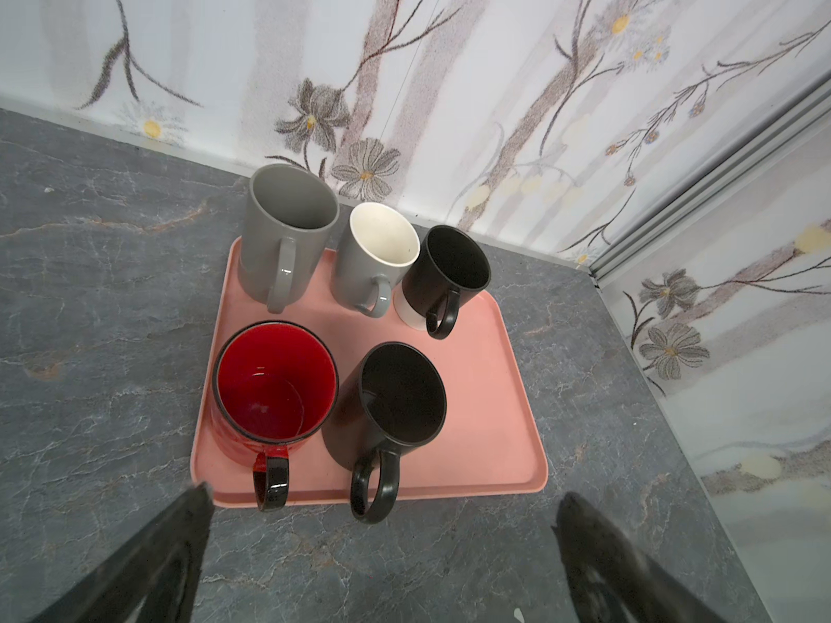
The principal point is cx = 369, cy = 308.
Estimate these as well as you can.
<question>quick one: x, y, z of the handle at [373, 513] from the camera in cm? axes x right, y down, z forward.</question>
<answer>-0.7, 14.0, 25.4</answer>
<question>What is the 3D position of the black mug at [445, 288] relative to the camera, given as x, y, z in cm with axes x right, y down, z forward?</question>
<answer>6.7, -1.9, 37.2</answer>
